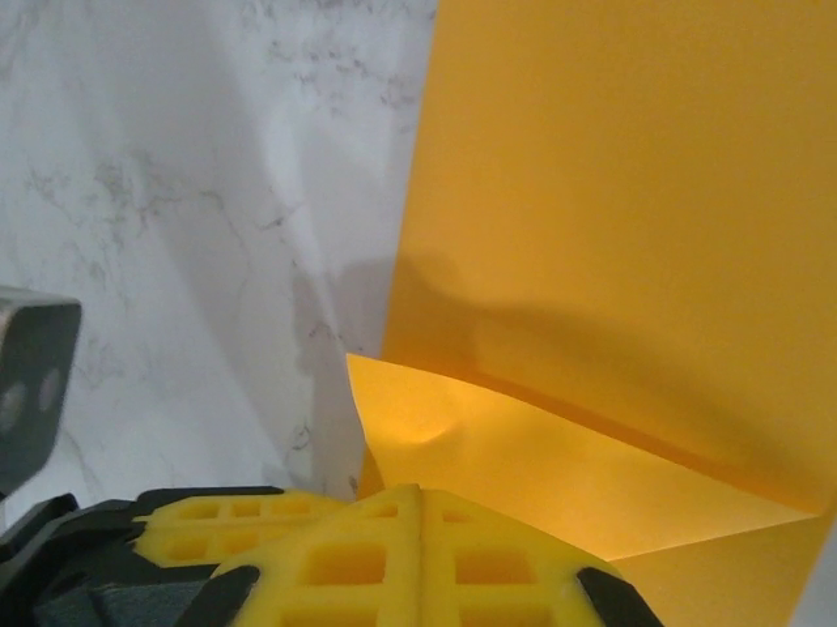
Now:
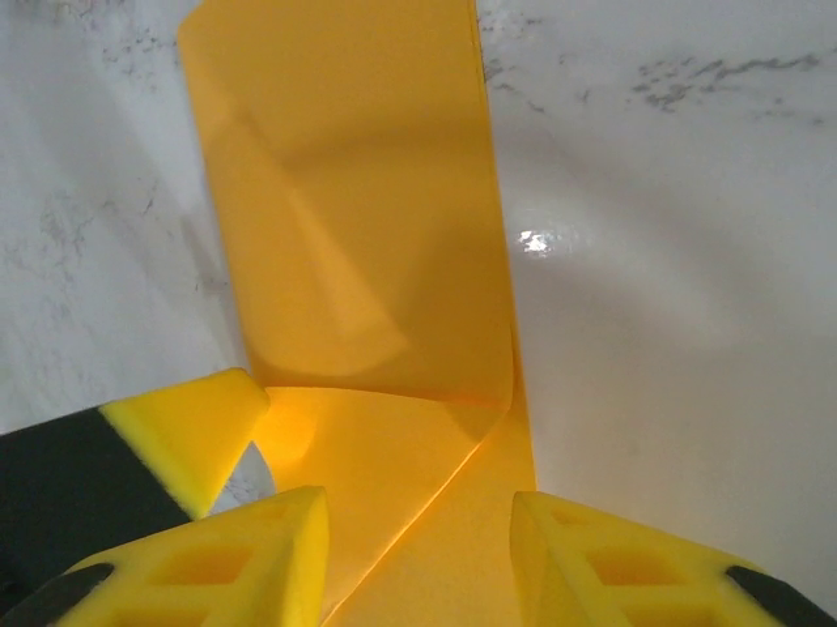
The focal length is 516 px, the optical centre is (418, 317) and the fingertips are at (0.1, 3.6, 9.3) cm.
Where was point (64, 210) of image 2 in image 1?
[139, 173]
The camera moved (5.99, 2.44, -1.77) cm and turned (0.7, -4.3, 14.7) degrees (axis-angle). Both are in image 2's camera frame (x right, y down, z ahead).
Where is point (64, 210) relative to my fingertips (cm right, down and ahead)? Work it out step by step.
Match in image 1: (139, 173)
Lens distortion: small
With the camera's turn undone = (139, 173) rotated by (-0.7, 4.3, -14.7) degrees = (162, 253)
Shift in x = 162 - 64 = 98 px
Pixels from centre = 162 - 418 = -256 px
Depth = (focal length * move right - pixels from centre * move ahead) / shift = (516 * 5.99 - (-256) * (-1.77)) / 98 = (3090.84 - 453.12) / 98 = 2637.72 / 98 = 26.9 cm
Right of the camera ~ -18.7 cm
Down from the camera ~ -5.6 cm
Offset = (right, down, depth) - fingertips = (-18.7, -5.6, 26.9) - (0.1, 3.6, 9.3) = (-18.8, -9.2, 17.6) cm
If I closed now, would that point be between the fingertips? no
